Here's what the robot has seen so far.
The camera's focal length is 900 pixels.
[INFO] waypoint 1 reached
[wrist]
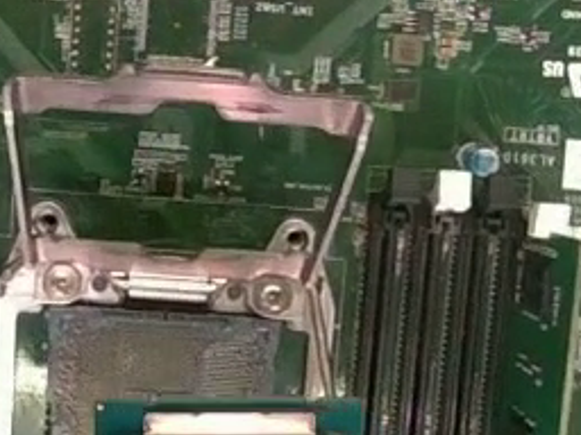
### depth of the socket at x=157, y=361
20.2 cm

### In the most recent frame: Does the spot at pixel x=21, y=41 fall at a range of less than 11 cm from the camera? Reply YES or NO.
NO

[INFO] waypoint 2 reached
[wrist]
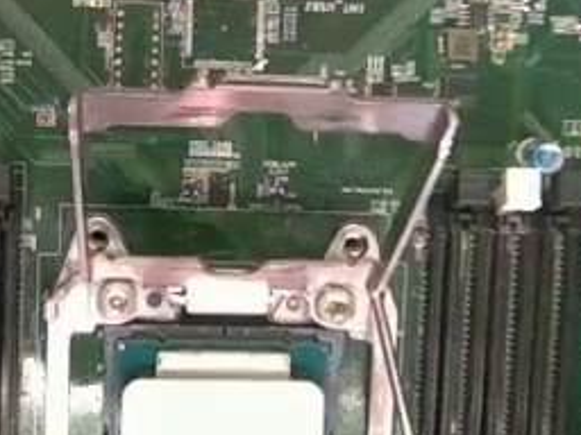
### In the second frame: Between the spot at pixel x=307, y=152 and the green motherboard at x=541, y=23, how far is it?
5.9 cm

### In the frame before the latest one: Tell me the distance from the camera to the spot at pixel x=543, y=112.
21.2 cm

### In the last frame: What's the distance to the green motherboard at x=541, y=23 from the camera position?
20.3 cm

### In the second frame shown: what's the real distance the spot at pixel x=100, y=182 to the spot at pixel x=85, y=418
5.2 cm

